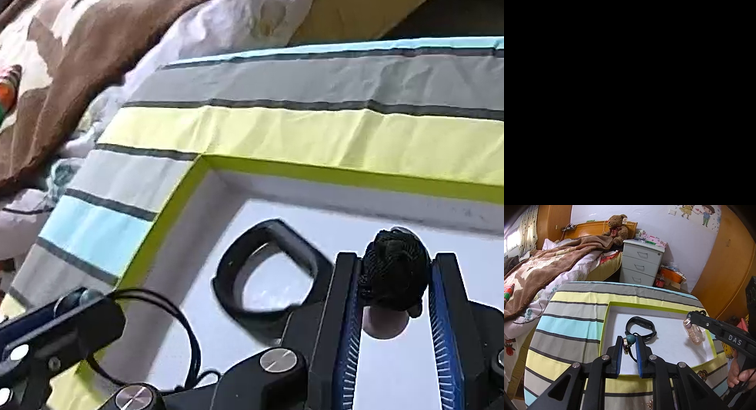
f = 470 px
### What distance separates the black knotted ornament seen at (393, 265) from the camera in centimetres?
11.3 centimeters

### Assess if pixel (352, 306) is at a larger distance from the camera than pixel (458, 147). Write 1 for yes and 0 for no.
0

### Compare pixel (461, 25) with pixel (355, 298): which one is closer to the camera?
pixel (355, 298)

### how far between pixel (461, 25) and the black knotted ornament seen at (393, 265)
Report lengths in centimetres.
104.5 centimeters

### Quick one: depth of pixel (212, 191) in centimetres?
28.6 centimeters

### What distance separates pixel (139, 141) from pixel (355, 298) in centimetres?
32.1 centimeters

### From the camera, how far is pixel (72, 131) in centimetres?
61.4 centimeters

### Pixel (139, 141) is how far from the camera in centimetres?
39.1 centimeters

